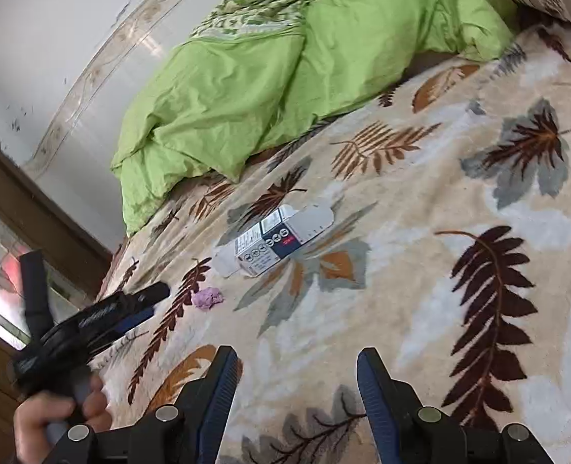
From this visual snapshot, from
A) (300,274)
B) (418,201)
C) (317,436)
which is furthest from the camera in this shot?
(300,274)

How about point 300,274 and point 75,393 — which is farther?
point 300,274

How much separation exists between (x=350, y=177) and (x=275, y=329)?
0.680 ft

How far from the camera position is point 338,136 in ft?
1.597

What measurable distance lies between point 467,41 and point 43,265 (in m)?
0.666

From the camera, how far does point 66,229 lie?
41.22 inches

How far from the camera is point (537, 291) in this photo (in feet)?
0.463

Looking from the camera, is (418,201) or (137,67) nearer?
(418,201)

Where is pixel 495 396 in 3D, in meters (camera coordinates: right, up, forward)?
(0.111, -0.083, 0.119)

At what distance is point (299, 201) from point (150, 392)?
11.95 inches

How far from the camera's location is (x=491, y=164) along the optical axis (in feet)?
0.793

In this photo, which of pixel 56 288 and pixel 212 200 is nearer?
pixel 212 200

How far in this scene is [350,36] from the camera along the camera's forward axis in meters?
0.507

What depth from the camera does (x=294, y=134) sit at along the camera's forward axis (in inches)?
23.50

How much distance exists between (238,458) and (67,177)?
1306mm

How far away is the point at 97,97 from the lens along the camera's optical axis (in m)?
0.875

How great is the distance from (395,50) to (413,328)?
0.506 m

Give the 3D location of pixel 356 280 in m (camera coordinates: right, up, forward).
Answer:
(0.059, -0.040, 0.252)

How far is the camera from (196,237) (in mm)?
529

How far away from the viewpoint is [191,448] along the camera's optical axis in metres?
0.064

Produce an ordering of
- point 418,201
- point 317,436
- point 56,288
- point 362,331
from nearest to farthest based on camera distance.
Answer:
point 317,436 < point 362,331 < point 418,201 < point 56,288

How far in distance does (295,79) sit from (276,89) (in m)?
0.052

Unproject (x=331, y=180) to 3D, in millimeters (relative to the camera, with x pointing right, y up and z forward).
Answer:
(59, 68, 399)
